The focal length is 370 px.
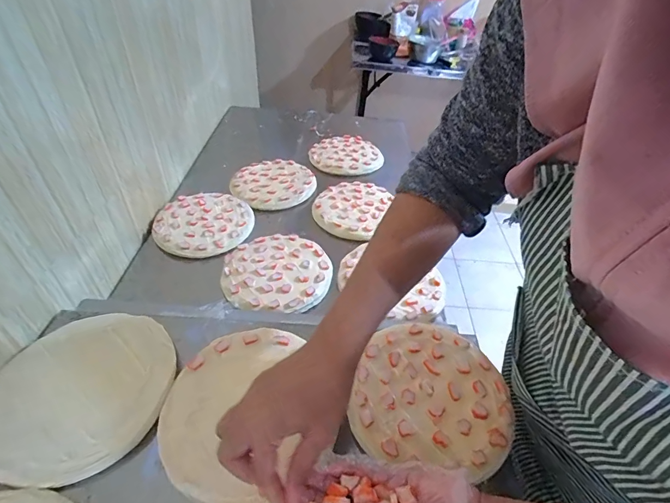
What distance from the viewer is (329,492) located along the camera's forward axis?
316 millimetres

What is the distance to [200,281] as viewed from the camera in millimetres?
684

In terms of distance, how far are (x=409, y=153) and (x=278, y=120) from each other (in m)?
0.472

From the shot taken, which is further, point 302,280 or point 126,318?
point 302,280

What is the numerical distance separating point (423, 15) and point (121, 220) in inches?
76.60

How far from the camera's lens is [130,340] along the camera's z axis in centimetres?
47.0

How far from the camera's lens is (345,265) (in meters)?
0.695

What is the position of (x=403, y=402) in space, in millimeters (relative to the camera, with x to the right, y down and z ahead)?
(81, 179, 434)

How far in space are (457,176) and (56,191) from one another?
530 mm

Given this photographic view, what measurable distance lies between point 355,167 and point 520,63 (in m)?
0.717

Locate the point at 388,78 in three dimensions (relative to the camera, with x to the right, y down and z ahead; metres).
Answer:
(0.269, -0.867, 1.840)

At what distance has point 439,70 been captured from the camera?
1768 millimetres

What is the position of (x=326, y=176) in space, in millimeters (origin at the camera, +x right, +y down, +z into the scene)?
(-21, -193, 945)

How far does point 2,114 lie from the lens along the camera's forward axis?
42.2 cm

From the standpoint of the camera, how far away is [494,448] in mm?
399

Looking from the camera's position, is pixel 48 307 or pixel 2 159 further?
pixel 48 307

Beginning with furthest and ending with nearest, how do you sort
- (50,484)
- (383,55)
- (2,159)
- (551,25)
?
(383,55) > (2,159) > (50,484) > (551,25)

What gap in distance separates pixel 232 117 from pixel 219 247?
2.087ft

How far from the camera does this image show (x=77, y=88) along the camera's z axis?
0.514 m

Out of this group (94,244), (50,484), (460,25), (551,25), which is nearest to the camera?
(551,25)

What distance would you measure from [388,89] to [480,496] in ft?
6.180

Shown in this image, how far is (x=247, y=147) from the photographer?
3.749ft
